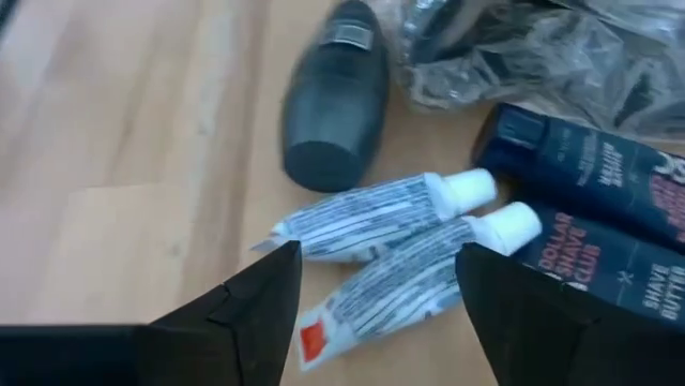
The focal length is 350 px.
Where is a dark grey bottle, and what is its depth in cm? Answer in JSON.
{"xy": [334, 97], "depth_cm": 13.4}
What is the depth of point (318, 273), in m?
0.148
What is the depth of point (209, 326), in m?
0.058
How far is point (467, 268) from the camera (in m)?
0.099
